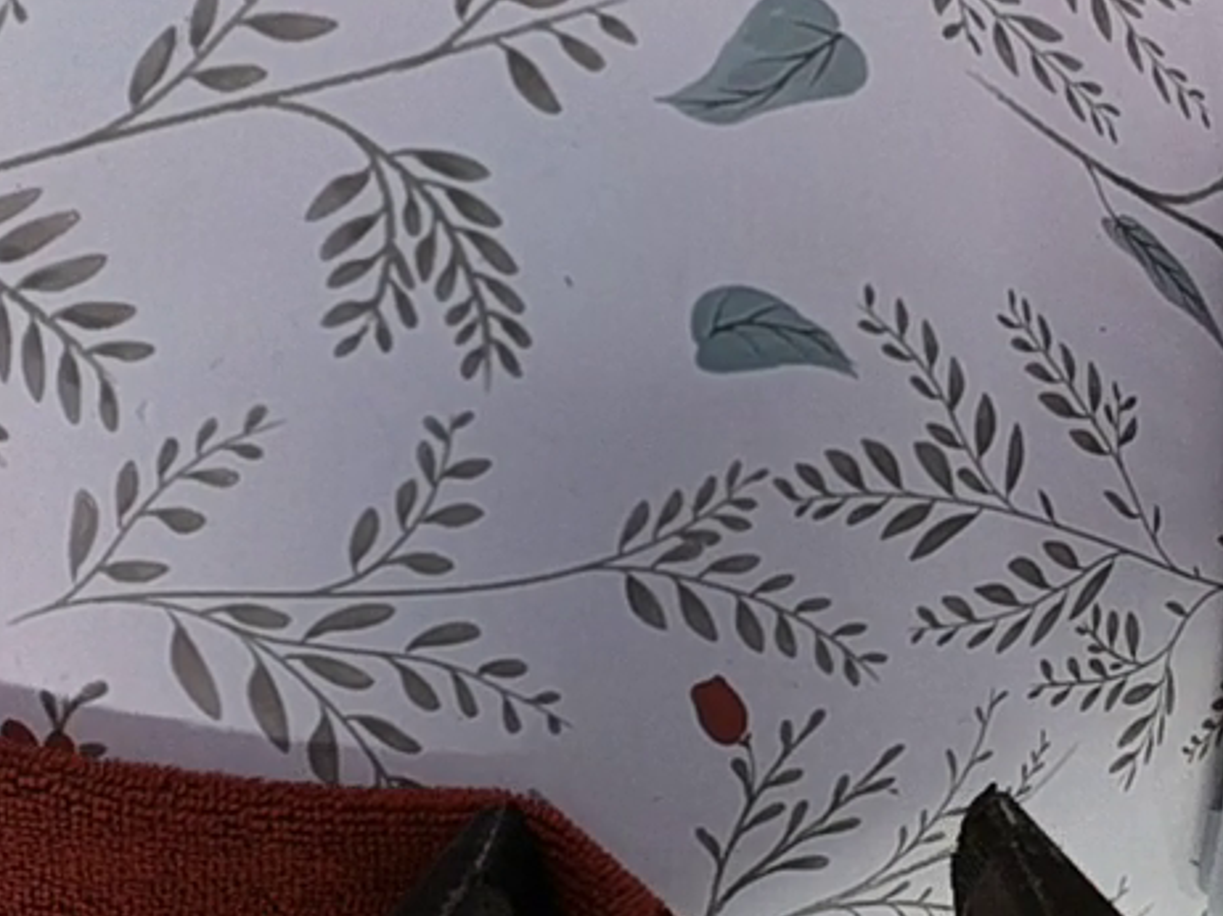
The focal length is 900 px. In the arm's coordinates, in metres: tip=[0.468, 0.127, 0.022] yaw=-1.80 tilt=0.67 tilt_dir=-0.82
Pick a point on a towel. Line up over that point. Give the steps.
Towel: pixel (67, 888)
Spot straight below the gripper: (700, 804)
Offset right in the picture ~ -0.079 m
Offset up in the picture ~ -0.005 m
Picture right, in the arm's axes = (cos(yaw), sin(yaw)) = (cos(-1.80), sin(-1.80)) = (-0.227, -0.974)
Picture up, in the arm's axes = (-sin(yaw), cos(yaw)) = (0.974, -0.227)
Move = offset right * picture right + offset up * picture up = -0.079 * (-0.227, -0.974) + (-0.005) * (0.974, -0.227) = (0.013, 0.078) m
Goal = tip + move = (0.468, 0.127) + (0.013, 0.078) = (0.481, 0.205) m
Distance to move = sqrt(0.013**2 + 0.078**2) = 0.079 m
Lined up before the move (within 0.02 m)? 0.079 >= 0.02, so no
